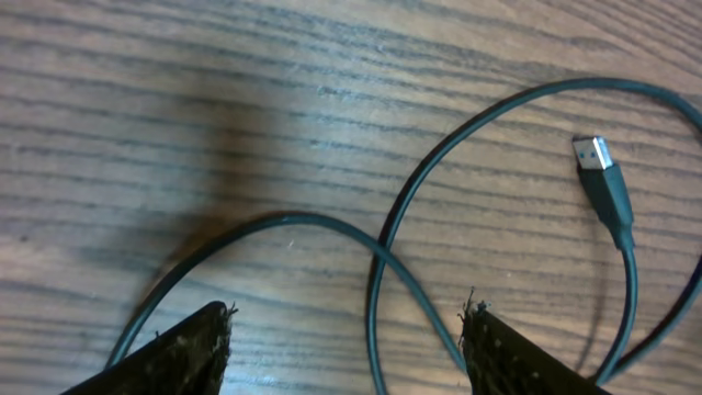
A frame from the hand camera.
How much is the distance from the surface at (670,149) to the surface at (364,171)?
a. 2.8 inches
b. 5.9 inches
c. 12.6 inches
b
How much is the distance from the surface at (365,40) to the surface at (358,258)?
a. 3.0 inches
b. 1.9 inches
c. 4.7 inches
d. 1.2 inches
a
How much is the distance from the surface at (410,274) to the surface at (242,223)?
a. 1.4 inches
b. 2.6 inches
b
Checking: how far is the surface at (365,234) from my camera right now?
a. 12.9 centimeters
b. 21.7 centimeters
a
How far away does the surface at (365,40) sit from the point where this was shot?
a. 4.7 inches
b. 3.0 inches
a
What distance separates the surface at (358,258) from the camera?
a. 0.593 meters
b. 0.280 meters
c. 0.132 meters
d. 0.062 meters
c
